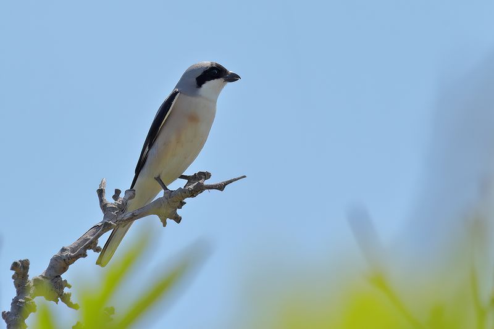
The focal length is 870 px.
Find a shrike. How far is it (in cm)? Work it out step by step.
Pixel: (174, 137)
Edge pixels: (102, 265), (217, 63)
Span in pixels = √((217 − 102)² + (265 − 63)²) = 232 px
True span ≈ 18.7 cm
Depth = focal length × true span / span in pixels = 870 × 18.7 / 232 = 70.1 cm
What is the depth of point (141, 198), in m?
0.705
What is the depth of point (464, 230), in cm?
28.7
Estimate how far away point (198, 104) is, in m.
0.705
